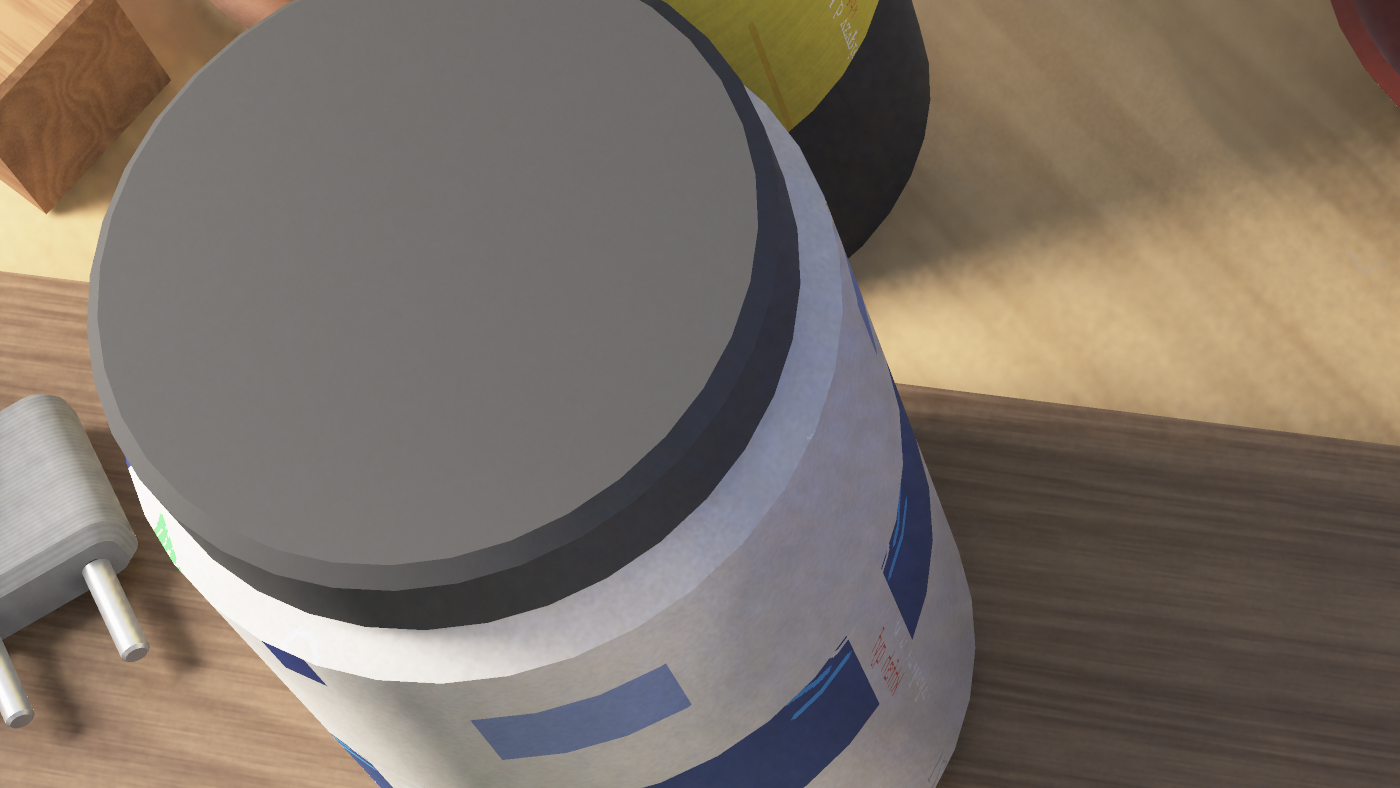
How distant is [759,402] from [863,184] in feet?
0.45

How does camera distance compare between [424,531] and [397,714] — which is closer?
[424,531]

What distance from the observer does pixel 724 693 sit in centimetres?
37.6

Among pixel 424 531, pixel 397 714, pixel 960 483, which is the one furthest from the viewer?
pixel 960 483

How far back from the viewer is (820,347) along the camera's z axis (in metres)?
0.36

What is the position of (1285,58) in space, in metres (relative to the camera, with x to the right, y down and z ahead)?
(0.086, -0.049, 0.490)

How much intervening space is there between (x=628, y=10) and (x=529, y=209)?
1.01 inches

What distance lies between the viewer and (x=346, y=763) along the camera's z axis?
0.47 meters

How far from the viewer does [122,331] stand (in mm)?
358

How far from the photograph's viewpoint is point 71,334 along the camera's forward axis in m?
0.51

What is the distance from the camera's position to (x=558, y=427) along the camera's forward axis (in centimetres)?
34.2

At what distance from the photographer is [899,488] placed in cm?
39.7

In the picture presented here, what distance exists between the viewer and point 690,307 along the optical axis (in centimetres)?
34.4

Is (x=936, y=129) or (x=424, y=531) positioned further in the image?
(x=936, y=129)

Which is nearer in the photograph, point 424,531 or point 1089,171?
point 424,531

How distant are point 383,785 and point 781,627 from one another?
0.216 ft

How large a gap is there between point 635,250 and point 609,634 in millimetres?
41

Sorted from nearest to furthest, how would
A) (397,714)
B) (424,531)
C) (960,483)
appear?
(424,531) < (397,714) < (960,483)

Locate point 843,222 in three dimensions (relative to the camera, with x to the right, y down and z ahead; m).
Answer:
(0.021, -0.025, 0.484)

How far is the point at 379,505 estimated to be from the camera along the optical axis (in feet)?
1.12

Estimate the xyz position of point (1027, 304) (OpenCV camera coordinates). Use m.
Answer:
(0.047, -0.013, 0.482)

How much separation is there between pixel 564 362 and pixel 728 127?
3.1cm

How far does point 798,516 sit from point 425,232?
51 mm
